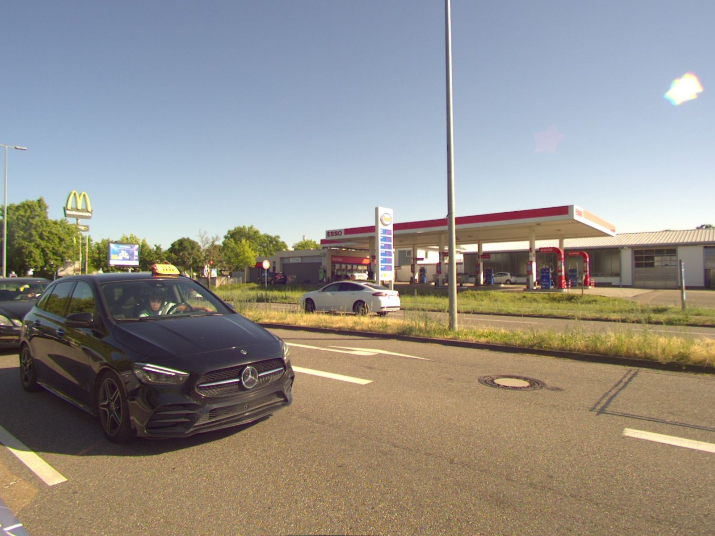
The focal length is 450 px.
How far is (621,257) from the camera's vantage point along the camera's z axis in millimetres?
50433

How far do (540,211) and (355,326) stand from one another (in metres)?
26.3

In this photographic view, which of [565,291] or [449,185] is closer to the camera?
[449,185]

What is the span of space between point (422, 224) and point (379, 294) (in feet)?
72.7

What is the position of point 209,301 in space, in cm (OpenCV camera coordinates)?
(-182, 40, 538)

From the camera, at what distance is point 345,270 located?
5793 centimetres

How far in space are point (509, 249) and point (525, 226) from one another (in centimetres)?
2326

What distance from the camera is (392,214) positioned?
32.8 metres

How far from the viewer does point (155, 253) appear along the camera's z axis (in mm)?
66671

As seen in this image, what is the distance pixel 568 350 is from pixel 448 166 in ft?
14.3

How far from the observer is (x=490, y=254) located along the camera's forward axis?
59.3 meters

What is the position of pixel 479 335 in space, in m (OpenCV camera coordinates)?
(2.48, 1.35, 9.28)

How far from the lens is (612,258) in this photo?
168 ft

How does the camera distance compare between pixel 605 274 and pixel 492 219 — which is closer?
pixel 492 219

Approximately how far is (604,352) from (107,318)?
756 centimetres

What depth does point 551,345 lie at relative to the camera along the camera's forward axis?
8.28 meters

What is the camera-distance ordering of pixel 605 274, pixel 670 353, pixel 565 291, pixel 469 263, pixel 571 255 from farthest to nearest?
pixel 469 263
pixel 605 274
pixel 571 255
pixel 565 291
pixel 670 353

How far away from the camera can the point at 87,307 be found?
575 cm

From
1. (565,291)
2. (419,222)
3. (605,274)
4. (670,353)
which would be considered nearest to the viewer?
(670,353)

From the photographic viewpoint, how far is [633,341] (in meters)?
7.72

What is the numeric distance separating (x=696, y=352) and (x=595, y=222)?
108 feet

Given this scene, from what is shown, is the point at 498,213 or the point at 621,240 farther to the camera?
the point at 621,240

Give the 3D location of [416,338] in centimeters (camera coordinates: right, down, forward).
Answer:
(127, 149, 974)
